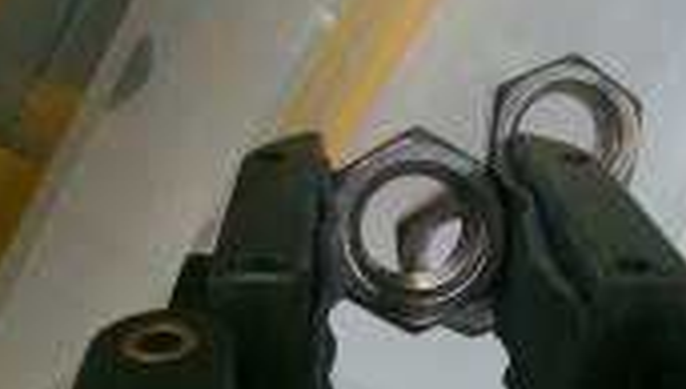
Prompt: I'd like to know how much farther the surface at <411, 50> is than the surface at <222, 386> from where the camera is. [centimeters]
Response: Looks like 27.8 cm.

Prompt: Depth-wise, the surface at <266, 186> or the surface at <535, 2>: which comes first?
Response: The surface at <266, 186>.

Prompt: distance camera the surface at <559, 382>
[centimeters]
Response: 8.6 cm.

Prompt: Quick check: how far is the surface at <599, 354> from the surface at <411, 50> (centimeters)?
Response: 27.8 cm or so.

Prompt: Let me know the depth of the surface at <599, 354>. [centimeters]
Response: I'd say 8.0 cm.

